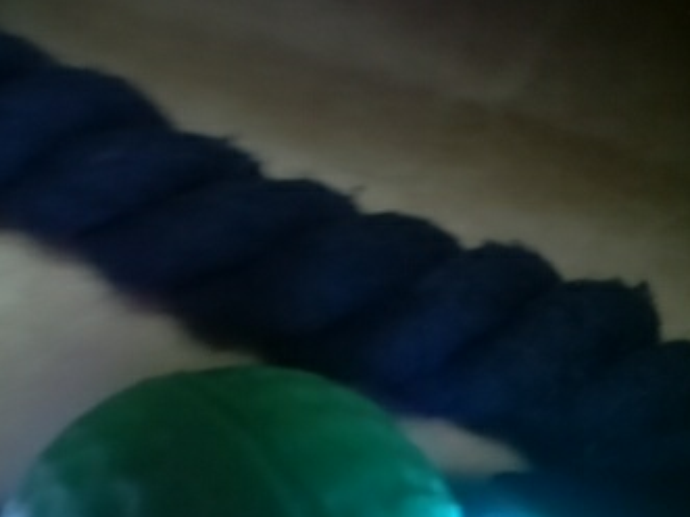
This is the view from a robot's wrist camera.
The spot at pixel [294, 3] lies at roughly 71 millimeters from the camera.
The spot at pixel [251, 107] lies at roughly 72 millimeters from the camera.
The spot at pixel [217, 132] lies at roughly 72 millimeters from the camera.
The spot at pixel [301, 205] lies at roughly 69 millimeters from the camera.
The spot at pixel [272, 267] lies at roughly 68 millimeters from the camera.
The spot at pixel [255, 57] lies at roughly 71 millimeters from the camera.
